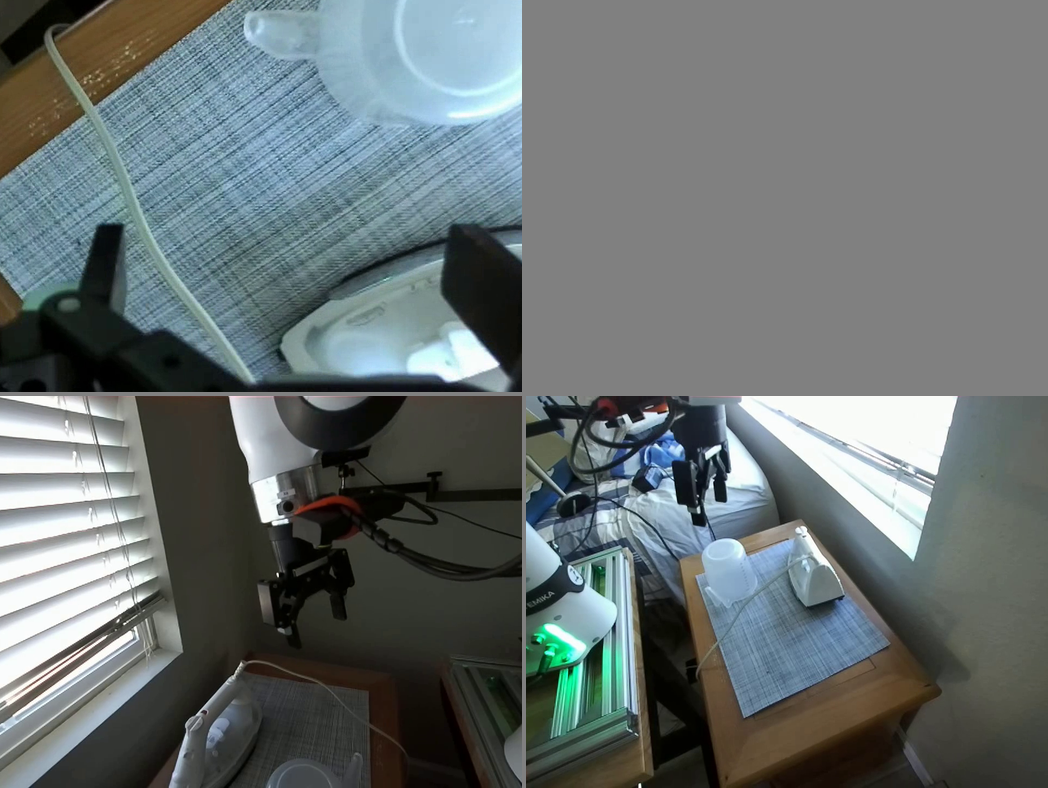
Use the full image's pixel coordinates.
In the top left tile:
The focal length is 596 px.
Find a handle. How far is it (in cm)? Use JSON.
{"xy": [282, 34], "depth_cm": 41.6}
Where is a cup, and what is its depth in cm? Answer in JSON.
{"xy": [472, 19], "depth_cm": 30.3}
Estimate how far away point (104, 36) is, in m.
0.433
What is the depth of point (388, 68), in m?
0.320
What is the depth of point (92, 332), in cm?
10.7
